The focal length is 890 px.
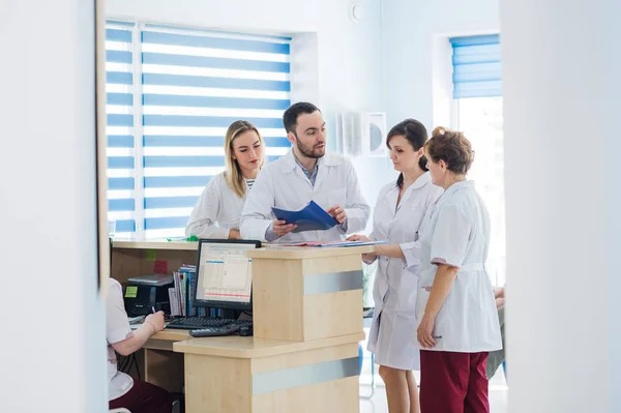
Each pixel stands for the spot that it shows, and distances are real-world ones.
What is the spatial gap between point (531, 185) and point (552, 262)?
0.75 ft

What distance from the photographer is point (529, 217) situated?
262 centimetres

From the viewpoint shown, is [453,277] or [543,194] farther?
[453,277]

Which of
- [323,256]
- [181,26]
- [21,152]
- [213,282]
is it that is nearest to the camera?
[21,152]

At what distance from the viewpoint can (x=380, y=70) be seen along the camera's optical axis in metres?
6.84

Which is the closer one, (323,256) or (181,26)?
(323,256)

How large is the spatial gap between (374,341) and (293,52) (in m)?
2.98

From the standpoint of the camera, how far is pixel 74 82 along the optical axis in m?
2.29

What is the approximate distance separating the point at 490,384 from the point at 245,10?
9.83 feet

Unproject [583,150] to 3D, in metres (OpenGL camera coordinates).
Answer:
(0.77, 0.16, -2.52)

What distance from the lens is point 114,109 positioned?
5.66 meters

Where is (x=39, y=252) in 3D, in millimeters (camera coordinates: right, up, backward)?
(-687, -116, -2268)

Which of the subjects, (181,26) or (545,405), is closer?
(545,405)

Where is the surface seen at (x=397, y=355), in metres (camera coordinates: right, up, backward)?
(0.40, -0.68, -4.09)

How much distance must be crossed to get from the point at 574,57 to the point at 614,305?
0.71 m

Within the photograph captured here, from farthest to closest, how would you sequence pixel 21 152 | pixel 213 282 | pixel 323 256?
pixel 213 282 → pixel 323 256 → pixel 21 152

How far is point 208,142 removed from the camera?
20.2 ft

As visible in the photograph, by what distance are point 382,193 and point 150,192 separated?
6.74 ft

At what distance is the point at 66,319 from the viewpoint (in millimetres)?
2303

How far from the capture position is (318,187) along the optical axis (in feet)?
13.8

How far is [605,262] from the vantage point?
2500 mm

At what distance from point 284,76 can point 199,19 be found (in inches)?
37.0

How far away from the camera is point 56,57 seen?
2.27 meters
